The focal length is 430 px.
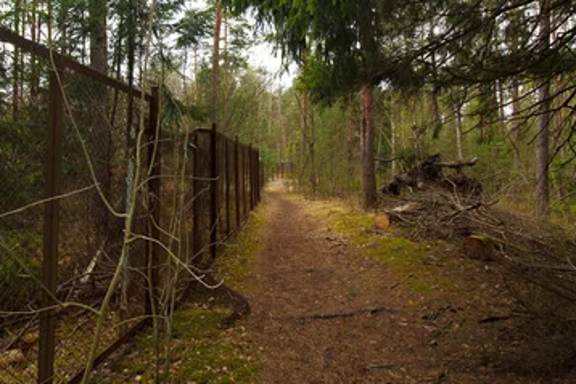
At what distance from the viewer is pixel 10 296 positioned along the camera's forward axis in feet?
9.96

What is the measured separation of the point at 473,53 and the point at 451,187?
488 centimetres

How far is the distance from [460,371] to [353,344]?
82 cm

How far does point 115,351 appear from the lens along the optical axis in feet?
10.3

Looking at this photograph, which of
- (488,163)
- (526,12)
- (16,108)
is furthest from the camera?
(488,163)

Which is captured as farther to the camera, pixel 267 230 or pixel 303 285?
pixel 267 230

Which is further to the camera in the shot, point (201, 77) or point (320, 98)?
point (201, 77)

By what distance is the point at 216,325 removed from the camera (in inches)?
157

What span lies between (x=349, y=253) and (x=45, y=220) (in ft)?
18.0

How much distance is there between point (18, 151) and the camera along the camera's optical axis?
7.70 feet

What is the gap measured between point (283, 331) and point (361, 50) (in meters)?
2.63

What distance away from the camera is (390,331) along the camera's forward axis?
4172mm

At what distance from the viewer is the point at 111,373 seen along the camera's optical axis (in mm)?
2889

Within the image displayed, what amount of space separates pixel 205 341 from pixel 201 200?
2.19 metres

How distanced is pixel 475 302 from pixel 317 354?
1.89 meters

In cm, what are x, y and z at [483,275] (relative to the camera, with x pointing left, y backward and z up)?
(-219, -539, -92)

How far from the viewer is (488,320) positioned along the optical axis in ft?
13.9

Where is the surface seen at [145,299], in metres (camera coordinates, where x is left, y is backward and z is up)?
(1.24, -3.74, -0.92)

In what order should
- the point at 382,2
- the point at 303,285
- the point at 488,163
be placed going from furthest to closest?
the point at 488,163
the point at 303,285
the point at 382,2

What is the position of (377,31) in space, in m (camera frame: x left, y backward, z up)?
(-0.75, -3.68, 1.38)

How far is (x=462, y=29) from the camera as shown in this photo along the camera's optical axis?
13.1ft

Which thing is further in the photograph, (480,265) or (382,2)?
(480,265)

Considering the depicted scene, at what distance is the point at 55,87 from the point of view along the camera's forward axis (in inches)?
81.8
